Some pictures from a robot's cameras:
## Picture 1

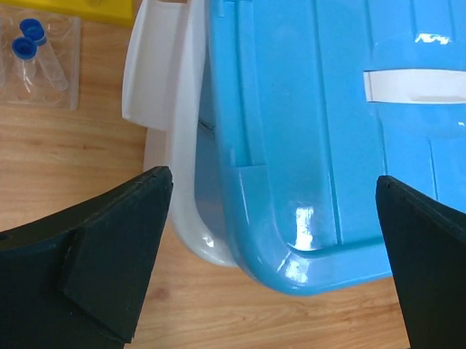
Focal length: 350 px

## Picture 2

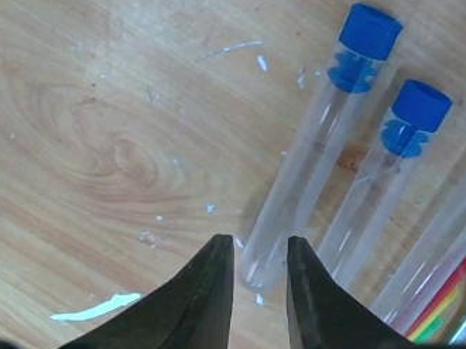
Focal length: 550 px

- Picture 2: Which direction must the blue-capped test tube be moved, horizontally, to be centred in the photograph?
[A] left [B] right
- A
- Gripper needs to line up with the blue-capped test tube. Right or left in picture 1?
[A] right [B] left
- B
